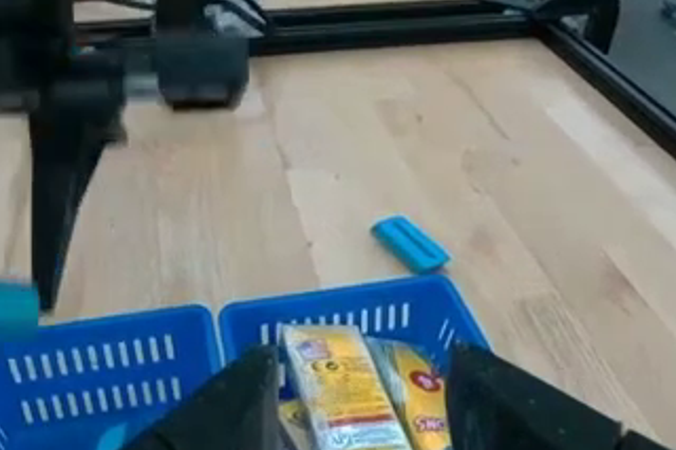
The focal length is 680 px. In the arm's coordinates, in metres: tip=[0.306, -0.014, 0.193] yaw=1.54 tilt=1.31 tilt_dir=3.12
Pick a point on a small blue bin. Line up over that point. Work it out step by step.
Small blue bin: pixel (410, 311)
Spot straight below the gripper: below the image
Offset right in the image: about 0.043 m
Offset up in the image: about 0.180 m
Image right, in the arm's axes = (cos(yaw), sin(yaw)) = (cos(1.54), sin(1.54)) = (0.031, 1.000)
Image up, in the arm's axes = (-sin(yaw), cos(yaw)) = (-1.000, 0.031)
Move = offset right * image right + offset up * image up = 0.043 * (0.031, 1.000) + 0.180 * (-1.000, 0.031) = (-0.179, 0.049) m
Goal = tip + move = (0.306, -0.014) + (-0.179, 0.049) = (0.127, 0.035) m
Distance to move = sqrt((-0.179)^2 + 0.049^2) = 0.186 m
Lined up to begin with (within 0.02 m)? 0.186 >= 0.02, so no
